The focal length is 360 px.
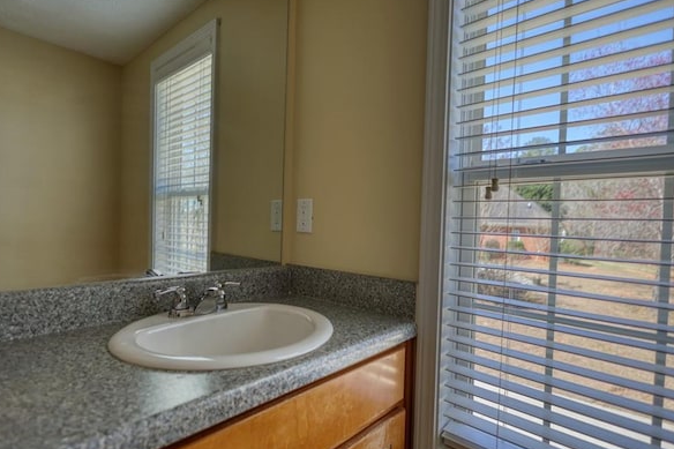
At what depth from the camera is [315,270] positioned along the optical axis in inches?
50.4

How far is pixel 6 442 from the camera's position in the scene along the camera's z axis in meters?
0.43

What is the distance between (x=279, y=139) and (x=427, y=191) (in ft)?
2.08

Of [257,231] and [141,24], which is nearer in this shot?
[141,24]

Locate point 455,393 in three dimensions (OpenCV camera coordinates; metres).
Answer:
(0.33, 0.47, 1.00)

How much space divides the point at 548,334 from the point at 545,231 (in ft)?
0.80

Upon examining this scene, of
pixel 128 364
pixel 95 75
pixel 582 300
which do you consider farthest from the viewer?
pixel 95 75

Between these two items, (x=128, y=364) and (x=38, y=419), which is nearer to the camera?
(x=38, y=419)

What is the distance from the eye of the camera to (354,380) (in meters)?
0.82

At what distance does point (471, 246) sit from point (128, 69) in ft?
3.56

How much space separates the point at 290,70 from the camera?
1376mm

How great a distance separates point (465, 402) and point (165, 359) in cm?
77

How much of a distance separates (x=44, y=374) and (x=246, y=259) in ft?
2.35

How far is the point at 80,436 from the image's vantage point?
442 millimetres

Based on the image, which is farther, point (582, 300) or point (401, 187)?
point (401, 187)

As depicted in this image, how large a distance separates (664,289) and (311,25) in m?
1.29

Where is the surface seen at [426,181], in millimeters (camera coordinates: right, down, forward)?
(252, -120, 1011)

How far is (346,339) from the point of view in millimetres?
830

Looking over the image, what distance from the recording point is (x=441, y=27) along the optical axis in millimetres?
985

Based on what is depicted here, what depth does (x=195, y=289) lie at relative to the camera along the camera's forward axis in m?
1.08

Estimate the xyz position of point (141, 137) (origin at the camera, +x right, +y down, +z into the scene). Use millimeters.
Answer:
(-572, -253, 1069)

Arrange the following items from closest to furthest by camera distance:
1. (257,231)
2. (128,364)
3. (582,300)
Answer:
(128,364), (582,300), (257,231)

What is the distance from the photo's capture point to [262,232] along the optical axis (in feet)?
4.42
